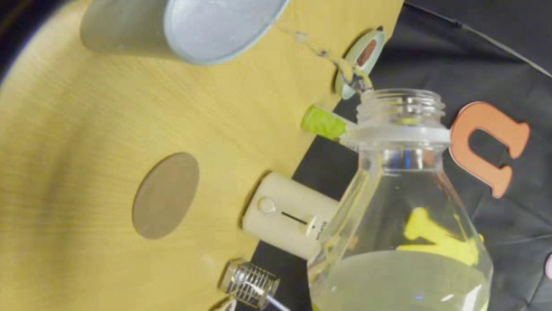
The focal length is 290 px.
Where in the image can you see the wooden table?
[71,253]

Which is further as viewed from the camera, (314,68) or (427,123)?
(314,68)

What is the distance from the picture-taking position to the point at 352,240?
0.083 m

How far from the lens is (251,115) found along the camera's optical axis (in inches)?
17.63

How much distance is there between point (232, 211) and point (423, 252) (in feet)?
1.665

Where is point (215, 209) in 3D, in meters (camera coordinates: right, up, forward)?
(-0.107, -0.095, 0.486)

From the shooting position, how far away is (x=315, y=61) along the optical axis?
0.546 meters

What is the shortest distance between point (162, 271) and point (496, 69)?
1136mm

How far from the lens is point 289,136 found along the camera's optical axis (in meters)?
0.644

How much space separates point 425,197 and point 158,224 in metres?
0.338

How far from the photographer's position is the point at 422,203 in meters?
0.079

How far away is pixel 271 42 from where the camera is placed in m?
0.364

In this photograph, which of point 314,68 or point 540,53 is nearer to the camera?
point 314,68

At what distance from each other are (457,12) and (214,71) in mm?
956

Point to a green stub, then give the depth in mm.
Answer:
[324,123], 559 mm

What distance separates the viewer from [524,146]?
72.8 cm

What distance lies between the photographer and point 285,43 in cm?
40.0

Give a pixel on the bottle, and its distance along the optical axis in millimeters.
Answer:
(400, 281), 68 millimeters

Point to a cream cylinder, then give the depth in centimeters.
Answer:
(288,215), 51.5 centimeters

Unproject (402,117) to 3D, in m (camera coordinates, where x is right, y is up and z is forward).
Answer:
(0.040, 0.016, 0.090)

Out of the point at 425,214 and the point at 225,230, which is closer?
the point at 425,214
